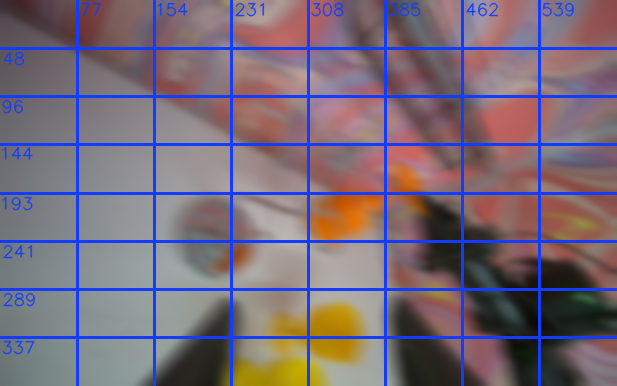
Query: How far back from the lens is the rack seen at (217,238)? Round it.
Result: roughly 42 cm
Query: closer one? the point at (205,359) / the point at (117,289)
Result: the point at (205,359)
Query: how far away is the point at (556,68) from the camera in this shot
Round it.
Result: roughly 51 cm
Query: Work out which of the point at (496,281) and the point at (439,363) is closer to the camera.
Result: the point at (439,363)
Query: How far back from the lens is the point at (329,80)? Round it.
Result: roughly 51 cm
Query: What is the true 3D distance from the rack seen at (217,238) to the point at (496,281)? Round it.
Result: roughly 45 cm
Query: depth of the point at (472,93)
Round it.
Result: roughly 56 cm
